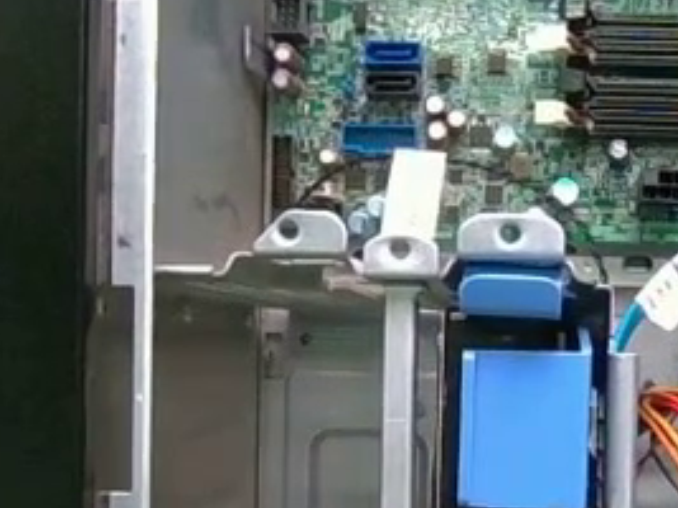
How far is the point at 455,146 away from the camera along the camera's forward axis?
12.35 inches

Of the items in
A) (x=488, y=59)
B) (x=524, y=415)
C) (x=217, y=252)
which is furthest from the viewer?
(x=488, y=59)

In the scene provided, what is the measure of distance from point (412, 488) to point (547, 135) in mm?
167

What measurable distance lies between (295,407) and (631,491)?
0.568 ft

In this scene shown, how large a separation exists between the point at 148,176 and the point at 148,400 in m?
0.04

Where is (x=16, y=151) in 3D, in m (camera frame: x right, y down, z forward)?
(-0.048, -0.015, 0.166)

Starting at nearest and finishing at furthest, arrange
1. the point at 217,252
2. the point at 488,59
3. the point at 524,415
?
the point at 524,415 < the point at 217,252 < the point at 488,59

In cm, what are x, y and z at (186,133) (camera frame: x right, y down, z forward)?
(-3.7, -2.9, 26.4)

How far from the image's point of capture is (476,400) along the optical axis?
0.17 meters

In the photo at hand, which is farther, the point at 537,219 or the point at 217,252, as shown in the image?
the point at 217,252

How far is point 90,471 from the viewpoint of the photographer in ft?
0.53

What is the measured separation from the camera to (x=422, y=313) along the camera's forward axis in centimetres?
17.6

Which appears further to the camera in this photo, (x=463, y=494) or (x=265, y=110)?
(x=265, y=110)

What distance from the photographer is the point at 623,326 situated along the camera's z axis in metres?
0.25

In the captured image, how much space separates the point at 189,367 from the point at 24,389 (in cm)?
9.8

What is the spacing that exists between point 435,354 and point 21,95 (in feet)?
0.25

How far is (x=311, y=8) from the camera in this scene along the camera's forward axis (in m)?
0.32

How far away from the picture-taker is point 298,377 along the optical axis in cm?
33.2

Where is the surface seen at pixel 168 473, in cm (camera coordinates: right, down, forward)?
(-4.0, 5.2, 24.2)

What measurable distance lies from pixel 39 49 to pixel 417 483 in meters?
0.09

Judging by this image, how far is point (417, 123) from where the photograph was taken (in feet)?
1.03

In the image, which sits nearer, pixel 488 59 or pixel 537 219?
pixel 537 219

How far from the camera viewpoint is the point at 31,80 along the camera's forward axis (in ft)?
0.55
